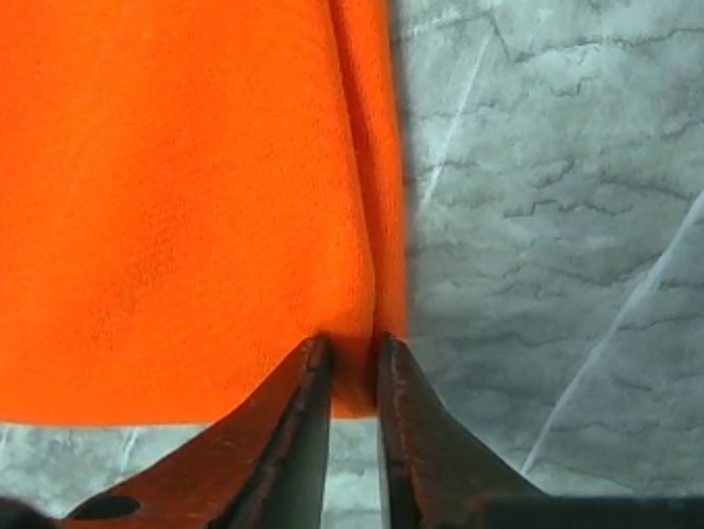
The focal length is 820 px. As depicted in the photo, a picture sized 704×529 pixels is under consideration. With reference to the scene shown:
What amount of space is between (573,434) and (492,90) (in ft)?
0.216

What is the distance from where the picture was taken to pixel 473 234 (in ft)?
0.470

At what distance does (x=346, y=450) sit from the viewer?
0.168m

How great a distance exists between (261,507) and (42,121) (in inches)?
3.88

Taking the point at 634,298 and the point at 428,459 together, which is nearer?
the point at 428,459

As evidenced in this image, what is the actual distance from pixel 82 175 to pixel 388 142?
0.057 metres

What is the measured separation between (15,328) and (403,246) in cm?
8.3

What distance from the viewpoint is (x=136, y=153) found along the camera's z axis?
0.477 ft

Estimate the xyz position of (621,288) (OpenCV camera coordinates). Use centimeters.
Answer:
(4.6, 0.4, 13.9)

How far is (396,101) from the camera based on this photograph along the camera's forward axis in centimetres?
13.8

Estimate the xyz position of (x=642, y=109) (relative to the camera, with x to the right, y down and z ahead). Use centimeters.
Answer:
(4.6, -2.5, 12.8)

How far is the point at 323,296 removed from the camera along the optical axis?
14.8 cm

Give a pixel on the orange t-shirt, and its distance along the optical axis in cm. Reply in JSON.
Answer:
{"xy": [34, 73], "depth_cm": 14.6}

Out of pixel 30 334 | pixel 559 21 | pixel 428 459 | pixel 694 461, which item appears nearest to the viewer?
pixel 428 459

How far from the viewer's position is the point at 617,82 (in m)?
0.127

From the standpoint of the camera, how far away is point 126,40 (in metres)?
0.138

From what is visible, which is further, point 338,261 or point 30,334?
point 30,334

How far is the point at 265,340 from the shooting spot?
0.155m
